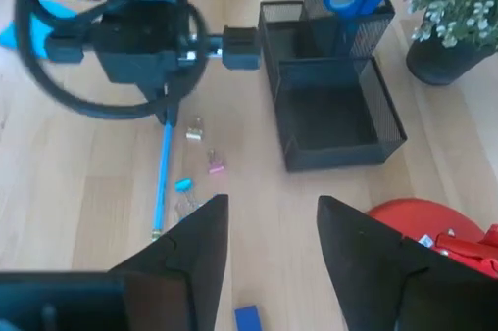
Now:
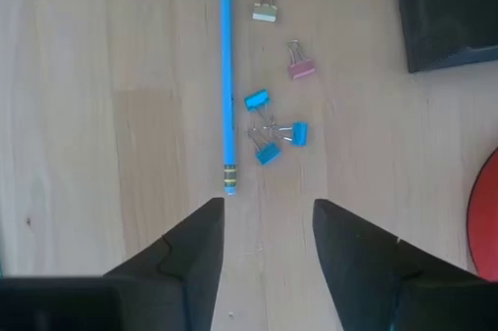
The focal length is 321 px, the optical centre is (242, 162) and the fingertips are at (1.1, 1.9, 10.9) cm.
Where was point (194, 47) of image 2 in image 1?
[146, 152]
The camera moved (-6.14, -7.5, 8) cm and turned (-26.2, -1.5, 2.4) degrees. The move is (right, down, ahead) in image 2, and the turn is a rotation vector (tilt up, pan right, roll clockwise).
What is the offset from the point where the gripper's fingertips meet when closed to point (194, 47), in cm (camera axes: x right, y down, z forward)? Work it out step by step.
Same point in image 1: (146, 152)
Lens distortion: small
Corrected for the turn = (146, 152) rotated by (26.2, 1.5, -2.4) degrees = (140, -3)
Shift in x = 140 - 194 = -54 px
Pixels from centre = 140 - 242 = -102 px
Depth = (focal length * move right - pixels from centre * move ahead) / shift = (321 * (-6.14) - (-102) * 8) / (-54) = (-1970.94 - (-816)) / (-54) = -1154.94 / (-54) = 21.4 cm
Right of the camera = (x - centre x) * depth / focal length = (194 - 242) * 21.4 / 321 = -3.2 cm
Down from the camera = (y - centre y) * depth / focal length = (47 - 162) * 21.4 / 321 = -7.7 cm
Offset = (right, down, depth) - fingertips = (-3.2, -7.7, 21.4) - (1.1, 1.9, 10.9) = (-4.3, -9.6, 10.5) cm
Between the fingers? no
